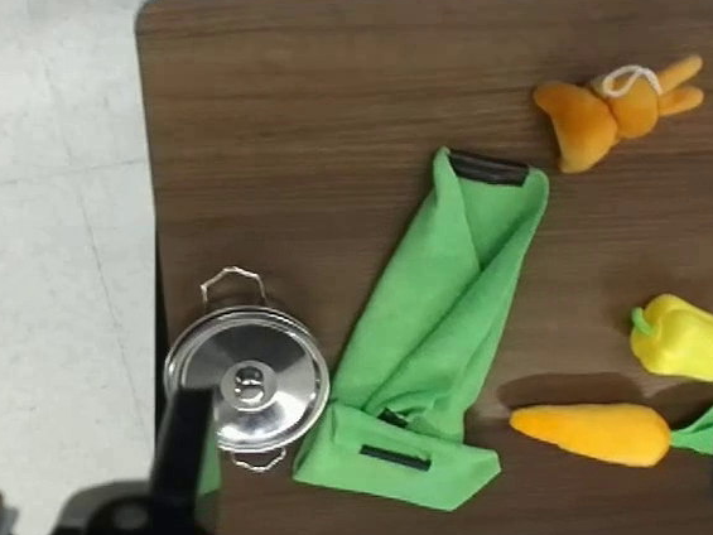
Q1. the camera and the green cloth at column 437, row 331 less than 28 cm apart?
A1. No

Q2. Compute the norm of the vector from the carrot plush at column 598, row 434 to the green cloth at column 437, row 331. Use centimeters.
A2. The distance is about 13.9 cm.

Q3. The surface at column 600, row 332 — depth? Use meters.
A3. About 0.622 m.

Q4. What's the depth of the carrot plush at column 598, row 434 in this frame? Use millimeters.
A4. Somewhere near 633 mm.

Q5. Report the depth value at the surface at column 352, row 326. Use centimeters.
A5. Around 60.2 cm.

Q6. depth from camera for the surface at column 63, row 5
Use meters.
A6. The camera is 1.217 m from the surface at column 63, row 5.

